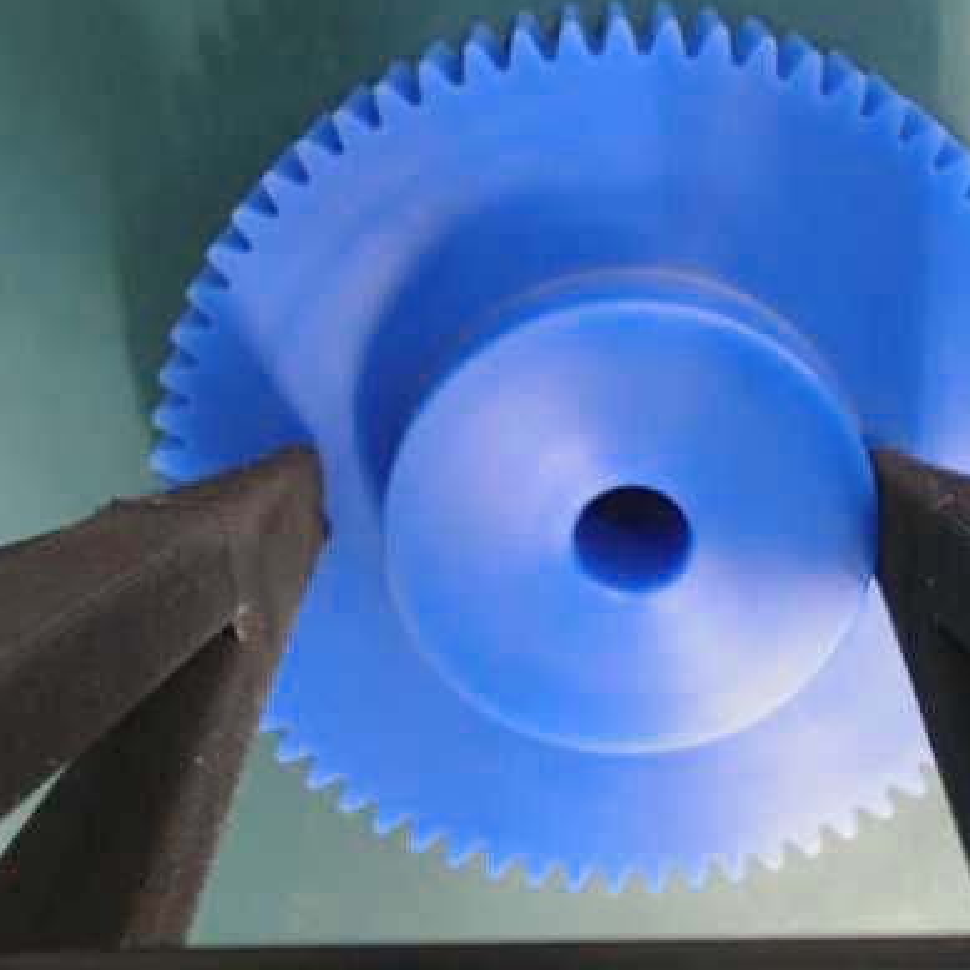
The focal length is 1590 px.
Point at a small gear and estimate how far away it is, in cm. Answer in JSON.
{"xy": [622, 492], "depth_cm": 17.3}
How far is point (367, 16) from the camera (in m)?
0.170
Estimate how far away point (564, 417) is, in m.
0.159
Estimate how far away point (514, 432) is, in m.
0.160
